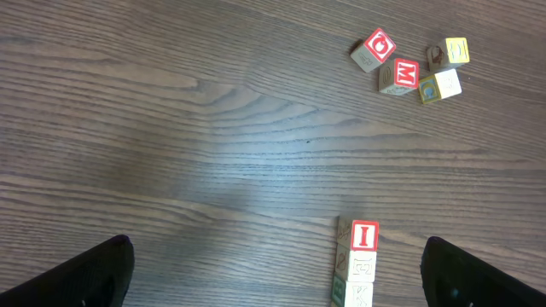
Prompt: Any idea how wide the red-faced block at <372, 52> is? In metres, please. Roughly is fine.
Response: 0.03

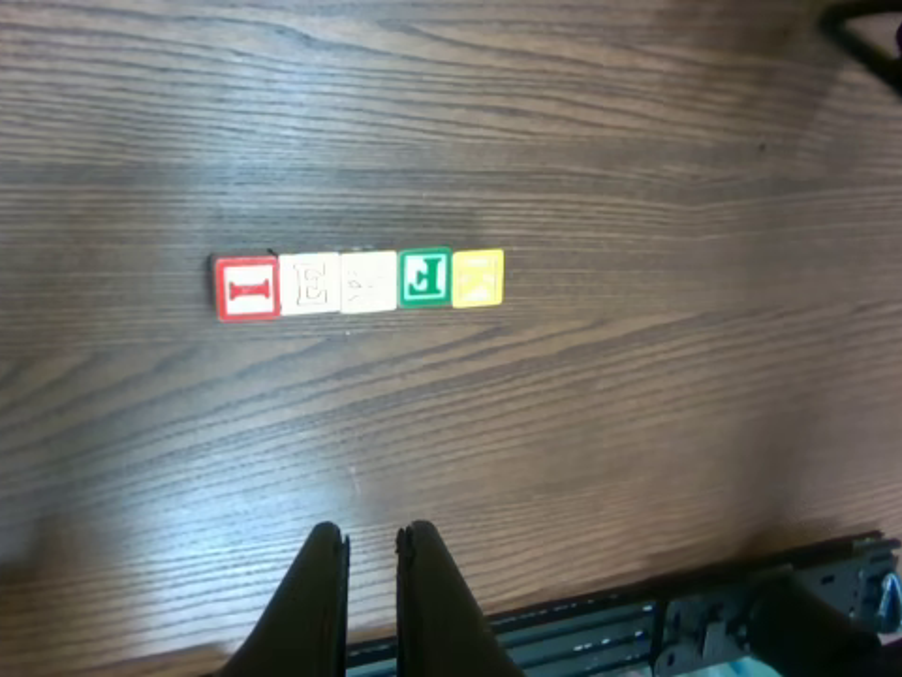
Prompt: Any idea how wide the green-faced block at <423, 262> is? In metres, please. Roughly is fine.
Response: 0.03

